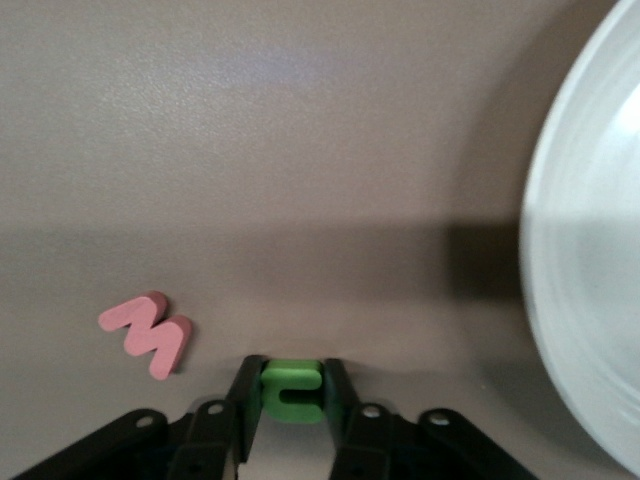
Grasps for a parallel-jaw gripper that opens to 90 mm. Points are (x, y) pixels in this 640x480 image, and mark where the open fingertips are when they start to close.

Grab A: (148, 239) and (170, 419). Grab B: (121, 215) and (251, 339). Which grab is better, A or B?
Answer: A

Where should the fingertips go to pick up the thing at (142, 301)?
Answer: [[119, 361], [192, 291]]

